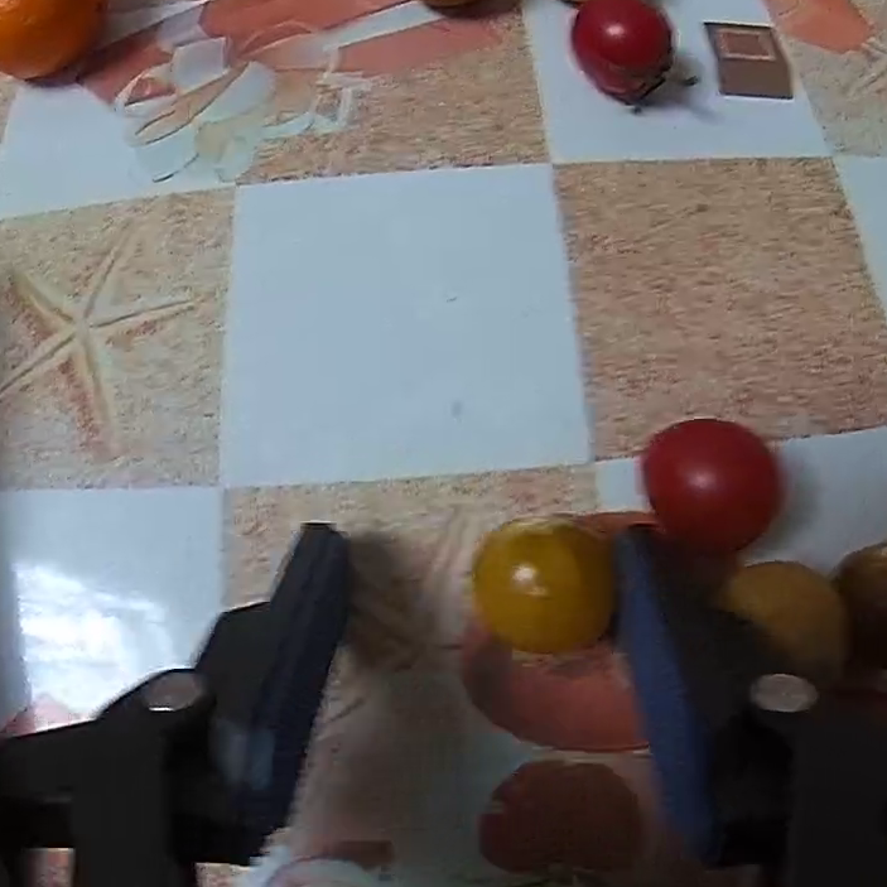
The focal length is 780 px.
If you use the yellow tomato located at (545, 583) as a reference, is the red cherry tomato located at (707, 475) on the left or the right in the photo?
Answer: Right
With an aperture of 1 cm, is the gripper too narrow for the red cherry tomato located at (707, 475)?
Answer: Yes
